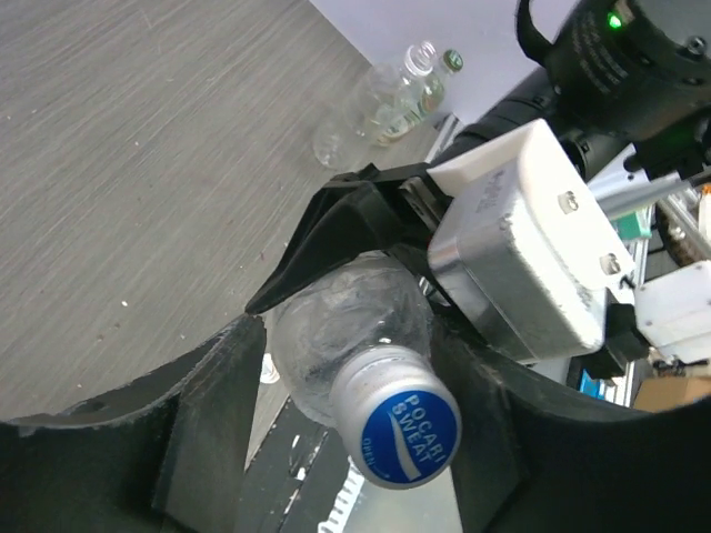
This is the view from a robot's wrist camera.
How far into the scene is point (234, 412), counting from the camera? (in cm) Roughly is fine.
11
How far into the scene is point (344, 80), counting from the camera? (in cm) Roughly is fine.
65
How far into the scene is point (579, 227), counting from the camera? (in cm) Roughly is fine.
10
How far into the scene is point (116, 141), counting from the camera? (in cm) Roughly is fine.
45
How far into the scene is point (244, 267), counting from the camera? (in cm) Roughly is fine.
49
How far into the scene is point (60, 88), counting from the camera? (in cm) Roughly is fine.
43
